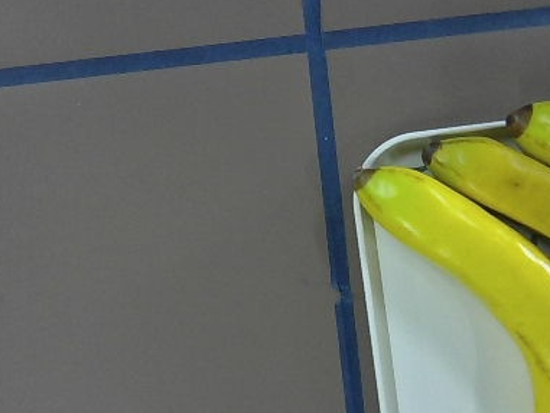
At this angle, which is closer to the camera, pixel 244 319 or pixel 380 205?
pixel 380 205

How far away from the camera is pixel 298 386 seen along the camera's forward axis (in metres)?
0.361

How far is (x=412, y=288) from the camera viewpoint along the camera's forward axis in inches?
14.28

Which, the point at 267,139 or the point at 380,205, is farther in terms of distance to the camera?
the point at 267,139

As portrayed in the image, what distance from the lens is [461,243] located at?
328mm

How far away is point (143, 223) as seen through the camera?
360mm

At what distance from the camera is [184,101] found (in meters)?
0.362

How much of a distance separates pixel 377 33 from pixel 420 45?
24 millimetres

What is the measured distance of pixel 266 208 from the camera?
36.2 cm

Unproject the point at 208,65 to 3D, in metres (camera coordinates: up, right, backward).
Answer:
(0.076, -0.036, -0.362)

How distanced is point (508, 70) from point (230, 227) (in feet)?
0.562

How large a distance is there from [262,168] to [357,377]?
0.124 metres

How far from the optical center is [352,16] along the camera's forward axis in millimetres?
365

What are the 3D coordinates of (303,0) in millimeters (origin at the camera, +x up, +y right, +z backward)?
(110, 15, -364)

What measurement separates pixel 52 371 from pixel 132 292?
0.061 meters

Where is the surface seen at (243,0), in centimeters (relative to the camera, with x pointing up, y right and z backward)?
(11.0, -1.7, -36.3)

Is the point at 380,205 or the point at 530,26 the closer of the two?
the point at 380,205

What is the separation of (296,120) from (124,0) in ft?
0.370

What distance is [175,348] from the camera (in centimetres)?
36.0

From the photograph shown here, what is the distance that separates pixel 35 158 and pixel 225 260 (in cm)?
11.7

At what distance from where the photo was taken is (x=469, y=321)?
14.34 inches
